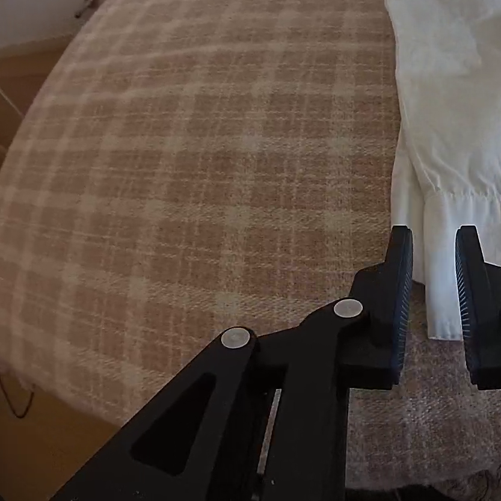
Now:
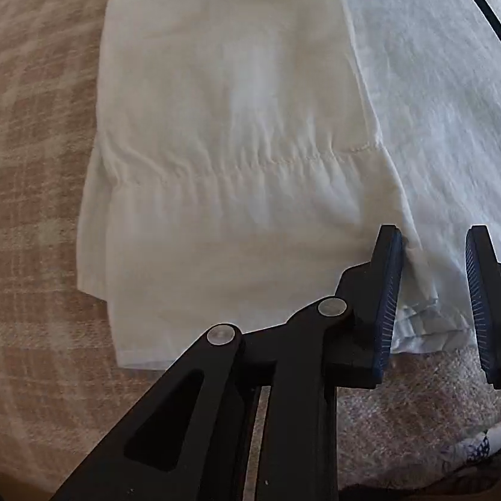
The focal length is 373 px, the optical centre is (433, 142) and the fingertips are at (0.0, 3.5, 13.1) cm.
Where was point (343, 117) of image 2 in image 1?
out of view
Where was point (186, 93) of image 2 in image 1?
[484, 125]
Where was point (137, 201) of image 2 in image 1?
[453, 208]
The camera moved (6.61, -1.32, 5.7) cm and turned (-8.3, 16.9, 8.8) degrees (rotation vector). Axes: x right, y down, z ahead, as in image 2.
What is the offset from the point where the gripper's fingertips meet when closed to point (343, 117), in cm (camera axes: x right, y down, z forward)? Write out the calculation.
Same point in image 1: out of view, so can't triangulate
Depth by eye ≈ 13.9 cm
Right of the camera = (x - centre x) * depth / focal length = (343 - 433) * 13.9 / 373 = -3.4 cm
Down from the camera = (y - centre y) * depth / focal length = (117 - 142) * 13.9 / 373 = -0.9 cm
Offset = (right, down, depth) - fingertips = (-3.4, -0.9, 13.9) - (0.0, 3.5, 13.1) = (-3.4, -4.4, 0.8) cm
If I closed now, would that point be between the fingertips? no
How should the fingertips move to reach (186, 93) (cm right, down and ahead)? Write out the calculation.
Same point in image 1: (484, 125)
Lens distortion: too large to triangulate
Depth by eye ≈ 12.4 cm
Right of the camera ≈ -9.9 cm
Down from the camera ≈ -2.0 cm
Offset = (right, down, depth) - fingertips = (-9.9, -2.0, 12.4) - (0.0, 3.5, 13.1) = (-9.9, -5.5, -0.7) cm
If I closed now, would that point be between the fingertips? no
